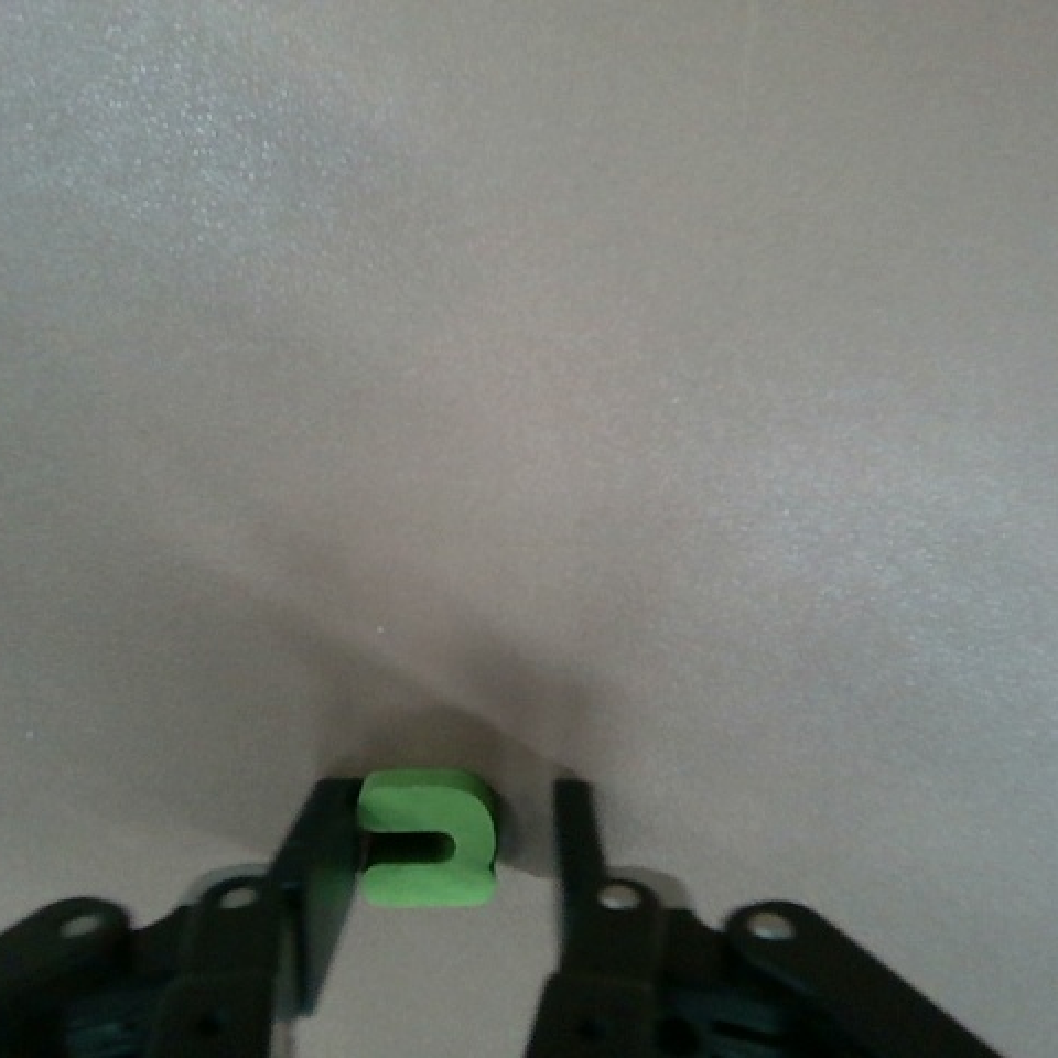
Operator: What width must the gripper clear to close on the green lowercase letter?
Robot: 25 mm
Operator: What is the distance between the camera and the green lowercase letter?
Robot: 153 mm
